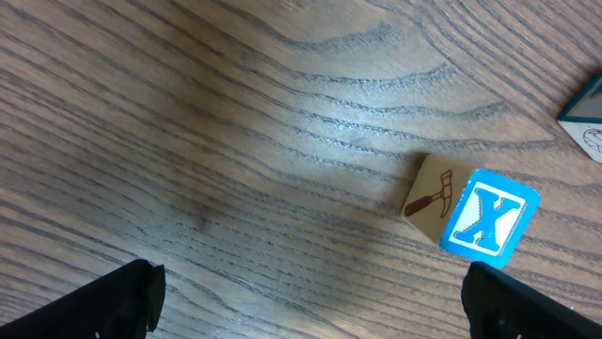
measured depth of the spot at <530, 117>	13.4 cm
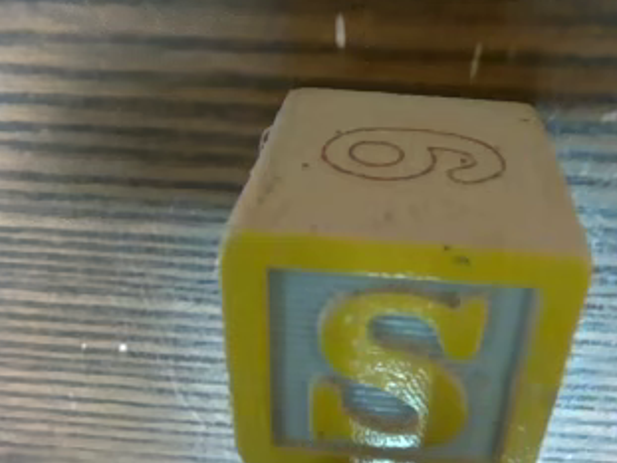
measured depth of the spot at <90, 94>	8.2 cm
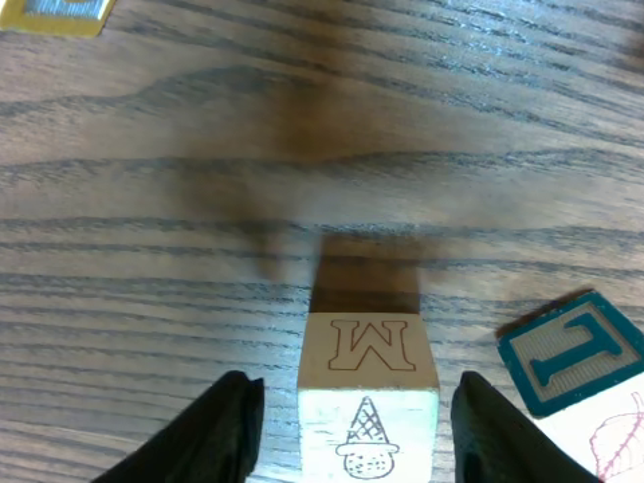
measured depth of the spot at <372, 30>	9.1 cm
